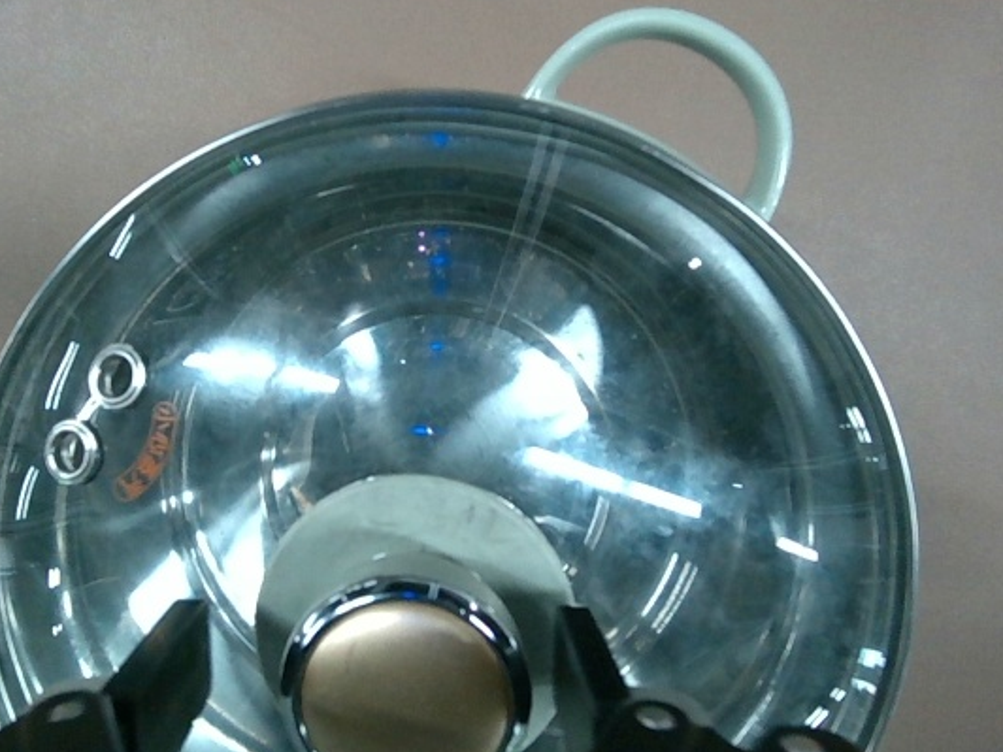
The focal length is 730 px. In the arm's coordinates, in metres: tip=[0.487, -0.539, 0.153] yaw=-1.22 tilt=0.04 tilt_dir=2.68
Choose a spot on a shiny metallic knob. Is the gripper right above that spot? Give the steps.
Shiny metallic knob: at (408, 711)
Going straight down, the gripper lands at: (382, 655)
Offset right in the picture ≈ 0.008 m
Offset up in the picture ≈ 0.007 m (measured parallel to the ground, though from here the point appears below the landing spot)
Picture right, in the arm's axes = (cos(yaw), sin(yaw)) = (cos(-1.22), sin(-1.22)) = (0.344, -0.939)
Picture up, in the arm's axes = (-sin(yaw), cos(yaw)) = (0.939, 0.344)
Move = offset right · picture right + offset up · picture up = 0.008 · (0.344, -0.939) + 0.007 · (0.939, 0.344) = (0.009, -0.005) m
New position = tip + move = (0.487, -0.539) + (0.009, -0.005) = (0.496, -0.544) m
Distance to move = √(0.009² + (-0.005)²) = 0.010 m
Lined up (within 0.02 m)? 0.010 < 0.02, so yes
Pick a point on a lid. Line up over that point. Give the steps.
Lid: at (721, 489)
Going straight down, the gripper lands at: (382, 655)
Offset right in the picture ≈ 0.089 m
Offset up in the picture ≈ 0.026 m
Picture right, in the arm's axes = (cos(yaw), sin(yaw)) = (cos(-1.22), sin(-1.22)) = (0.344, -0.939)
Picture up, in the arm's axes = (-sin(yaw), cos(yaw)) = (0.939, 0.344)
Move = offset right · picture right + offset up · picture up = 0.089 · (0.344, -0.939) + 0.026 · (0.939, 0.344) = (0.055, -0.075) m
New position = tip + move = (0.487, -0.539) + (0.055, -0.075) = (0.542, -0.614) m
Distance to move = √(0.055² + (-0.075)²) = 0.093 m
Lined up before the move (within 0.02 m)? 0.093 ≥ 0.02, so no
